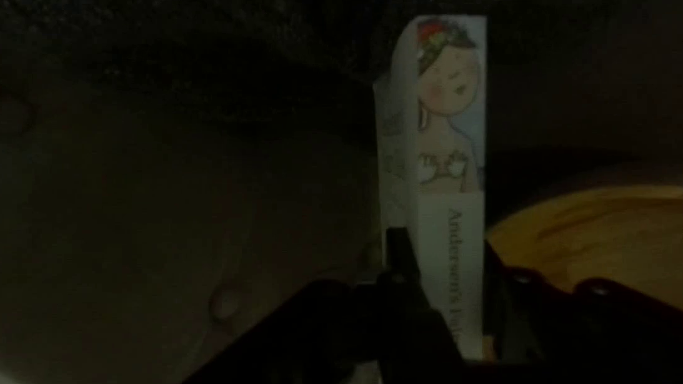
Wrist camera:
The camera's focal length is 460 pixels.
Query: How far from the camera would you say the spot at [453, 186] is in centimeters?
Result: It's 14.2 cm away.
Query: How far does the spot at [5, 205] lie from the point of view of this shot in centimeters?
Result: 24.1 cm.
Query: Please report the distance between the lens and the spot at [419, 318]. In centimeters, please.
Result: Somewhere near 10.1 cm.
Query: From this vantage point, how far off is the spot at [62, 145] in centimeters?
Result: Around 25.3 cm.
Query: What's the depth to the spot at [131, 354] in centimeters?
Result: Approximately 27.7 cm.
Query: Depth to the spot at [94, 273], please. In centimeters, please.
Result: I'd say 26.4 cm.
